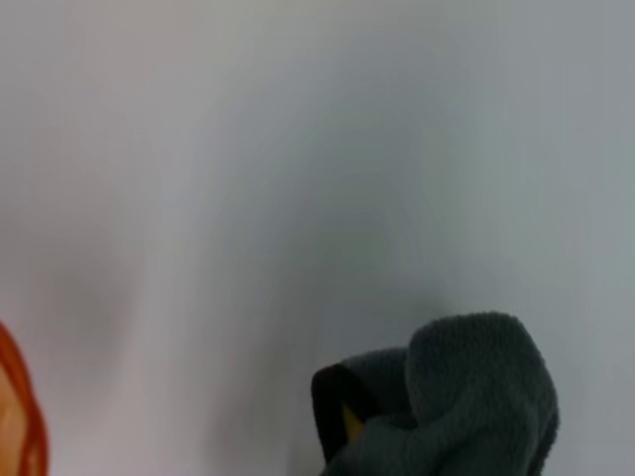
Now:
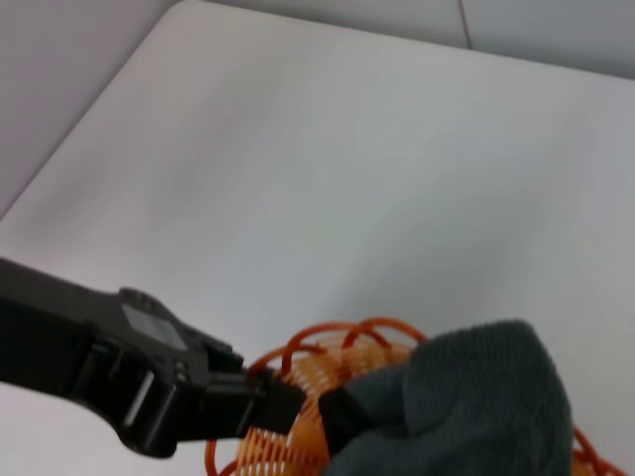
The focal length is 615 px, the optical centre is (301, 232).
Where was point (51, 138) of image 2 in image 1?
out of view
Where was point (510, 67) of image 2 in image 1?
out of view
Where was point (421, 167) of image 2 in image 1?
out of view
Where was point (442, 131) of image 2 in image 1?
out of view
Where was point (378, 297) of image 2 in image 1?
out of view
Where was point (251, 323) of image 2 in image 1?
out of view
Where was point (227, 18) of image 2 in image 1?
out of view
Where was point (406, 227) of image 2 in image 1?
out of view
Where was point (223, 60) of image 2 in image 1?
out of view
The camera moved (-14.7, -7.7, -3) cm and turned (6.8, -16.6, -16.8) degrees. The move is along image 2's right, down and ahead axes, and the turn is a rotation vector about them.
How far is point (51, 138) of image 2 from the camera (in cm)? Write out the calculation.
Match in image 1: out of view, so can't triangulate
Depth ≈ 63.2 cm
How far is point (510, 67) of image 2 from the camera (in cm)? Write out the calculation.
Match in image 1: out of view, so can't triangulate
Depth ≈ 47.1 cm
